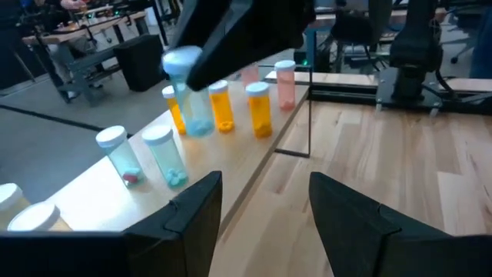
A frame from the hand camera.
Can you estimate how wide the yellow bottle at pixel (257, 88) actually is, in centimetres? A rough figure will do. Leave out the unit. 2
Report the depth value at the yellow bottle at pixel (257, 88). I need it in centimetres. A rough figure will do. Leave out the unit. 27
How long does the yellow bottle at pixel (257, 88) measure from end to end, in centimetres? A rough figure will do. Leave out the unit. 7
